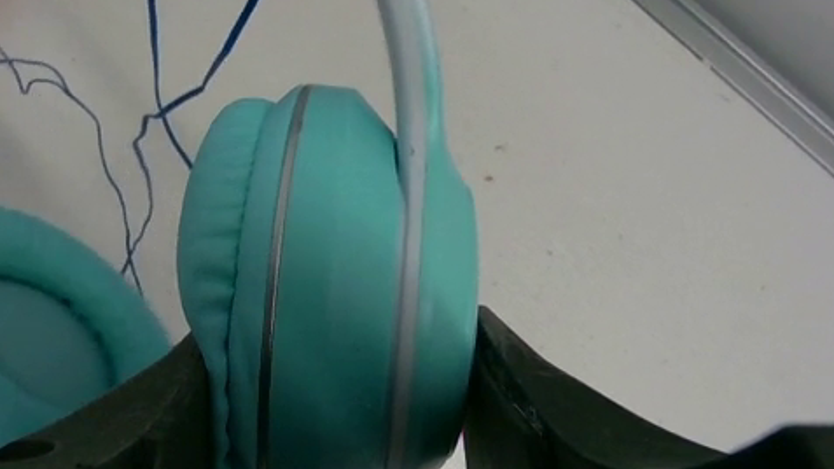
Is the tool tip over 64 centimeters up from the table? no
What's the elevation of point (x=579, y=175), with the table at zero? approximately 0.0 centimeters
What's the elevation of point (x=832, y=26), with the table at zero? approximately 3.7 centimeters
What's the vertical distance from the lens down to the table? approximately 47.8 centimeters
